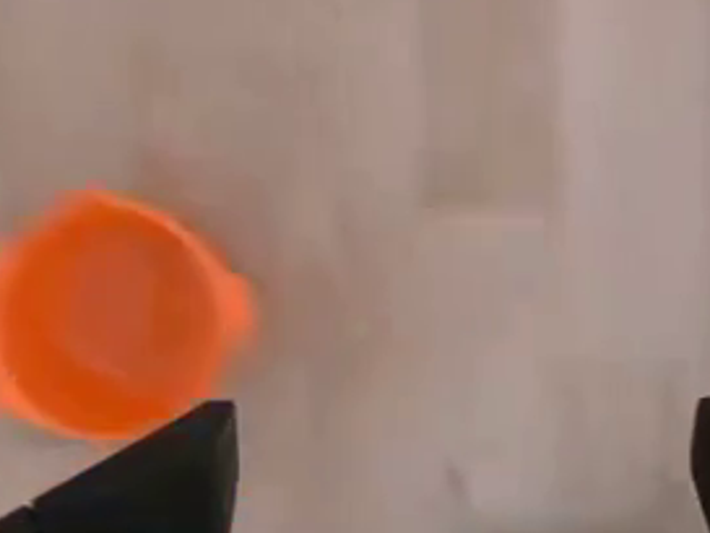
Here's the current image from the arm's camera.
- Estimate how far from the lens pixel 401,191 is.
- 0.280 m
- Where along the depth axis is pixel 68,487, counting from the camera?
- 0.079 m
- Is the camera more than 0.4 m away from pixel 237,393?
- No
